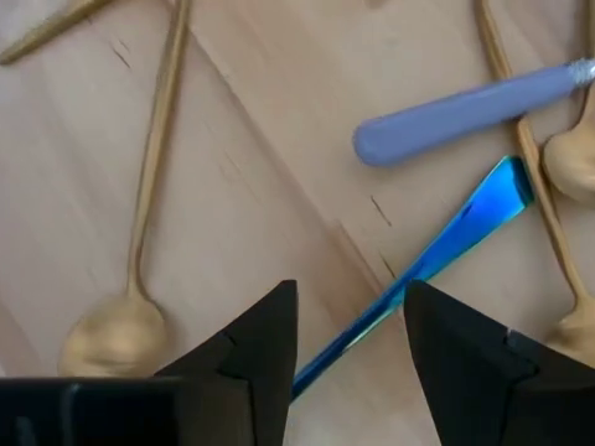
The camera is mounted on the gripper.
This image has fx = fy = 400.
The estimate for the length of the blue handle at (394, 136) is 0.088 m.
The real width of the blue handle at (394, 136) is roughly 0.015 m.
